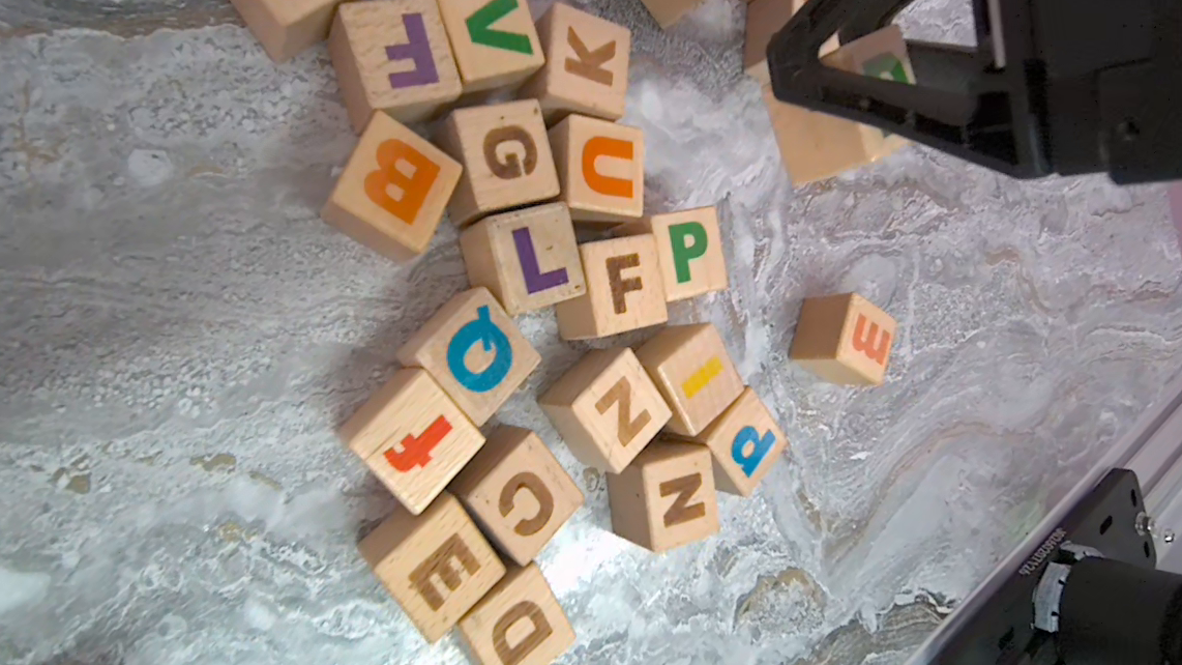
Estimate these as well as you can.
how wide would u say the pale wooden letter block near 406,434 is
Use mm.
33 mm
